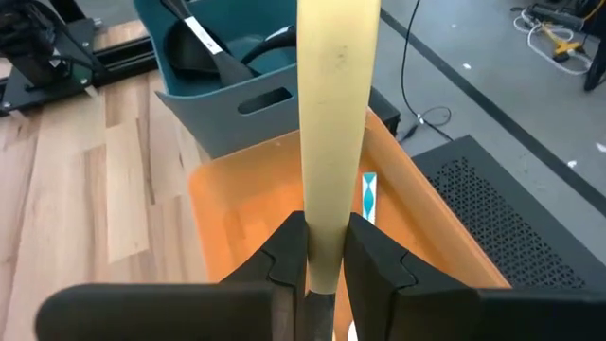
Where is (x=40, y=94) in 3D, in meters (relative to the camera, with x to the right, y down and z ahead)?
(-0.378, -0.114, 0.442)

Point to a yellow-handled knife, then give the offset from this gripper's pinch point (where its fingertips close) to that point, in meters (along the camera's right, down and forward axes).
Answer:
[336,124], offset (-0.001, -0.031, -0.028)

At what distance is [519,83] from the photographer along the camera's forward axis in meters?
1.568

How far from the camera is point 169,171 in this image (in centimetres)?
36.5

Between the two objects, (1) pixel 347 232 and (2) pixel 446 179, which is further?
(2) pixel 446 179

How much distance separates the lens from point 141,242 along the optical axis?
0.314 metres

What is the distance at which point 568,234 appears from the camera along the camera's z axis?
0.438 metres

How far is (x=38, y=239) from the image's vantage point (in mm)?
328

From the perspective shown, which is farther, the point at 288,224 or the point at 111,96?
the point at 111,96

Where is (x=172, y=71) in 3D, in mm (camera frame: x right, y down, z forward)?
(-174, -138, 417)

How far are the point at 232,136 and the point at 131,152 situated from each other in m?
0.166

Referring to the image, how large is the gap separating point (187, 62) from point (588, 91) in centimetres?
190.4

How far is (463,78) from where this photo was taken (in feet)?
5.378

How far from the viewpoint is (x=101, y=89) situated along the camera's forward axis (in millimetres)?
472

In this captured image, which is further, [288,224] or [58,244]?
[58,244]

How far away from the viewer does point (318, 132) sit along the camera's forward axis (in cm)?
8.3

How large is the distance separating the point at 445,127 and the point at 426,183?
1.358m

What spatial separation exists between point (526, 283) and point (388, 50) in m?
1.710
